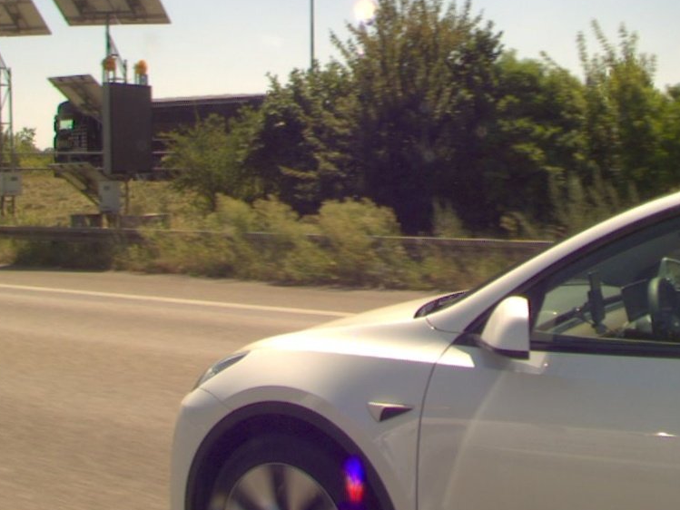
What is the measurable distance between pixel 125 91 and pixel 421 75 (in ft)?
22.8

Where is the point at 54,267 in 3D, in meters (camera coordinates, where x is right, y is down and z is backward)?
(-5.87, 0.22, -18.47)

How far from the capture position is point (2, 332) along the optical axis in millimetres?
9867

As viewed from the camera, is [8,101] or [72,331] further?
[8,101]

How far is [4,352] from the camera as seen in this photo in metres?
8.63

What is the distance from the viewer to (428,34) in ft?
63.8

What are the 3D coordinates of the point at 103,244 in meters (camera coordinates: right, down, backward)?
(-5.08, -0.23, -19.18)

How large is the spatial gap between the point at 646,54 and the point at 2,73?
643 inches

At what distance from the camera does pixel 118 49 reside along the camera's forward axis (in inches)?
842

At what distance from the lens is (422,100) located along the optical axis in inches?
737

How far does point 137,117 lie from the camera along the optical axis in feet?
69.3

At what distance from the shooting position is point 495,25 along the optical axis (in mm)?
19829

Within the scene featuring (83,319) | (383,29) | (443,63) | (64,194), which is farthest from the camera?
(64,194)

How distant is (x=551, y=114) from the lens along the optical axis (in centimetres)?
1894

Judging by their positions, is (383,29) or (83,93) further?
(83,93)

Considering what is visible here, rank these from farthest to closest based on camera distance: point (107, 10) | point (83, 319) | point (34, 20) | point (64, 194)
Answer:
point (64, 194), point (34, 20), point (107, 10), point (83, 319)

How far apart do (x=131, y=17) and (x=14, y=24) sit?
4.28m

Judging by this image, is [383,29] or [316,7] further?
[316,7]

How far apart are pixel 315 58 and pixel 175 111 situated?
901cm

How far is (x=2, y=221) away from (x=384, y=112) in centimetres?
1168

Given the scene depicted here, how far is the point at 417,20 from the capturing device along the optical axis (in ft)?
62.7

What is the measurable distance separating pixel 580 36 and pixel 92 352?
41.8ft

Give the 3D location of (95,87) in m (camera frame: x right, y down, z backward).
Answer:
(-5.94, -3.93, -21.49)
